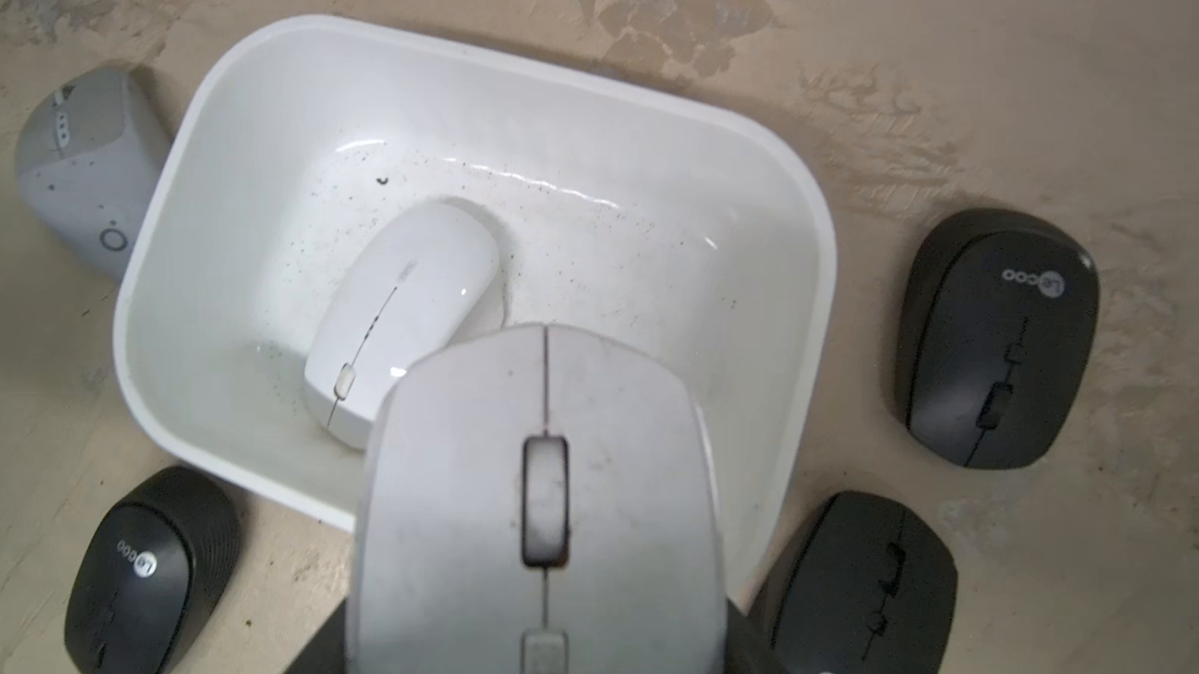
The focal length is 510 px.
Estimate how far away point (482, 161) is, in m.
0.255
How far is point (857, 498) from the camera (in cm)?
20.5
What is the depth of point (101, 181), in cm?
24.8
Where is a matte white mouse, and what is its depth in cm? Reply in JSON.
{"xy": [538, 600], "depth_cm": 7.0}
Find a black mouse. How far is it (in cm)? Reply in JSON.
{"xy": [1002, 297], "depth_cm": 19.4}
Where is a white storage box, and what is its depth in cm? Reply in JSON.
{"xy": [654, 212], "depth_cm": 24.0}
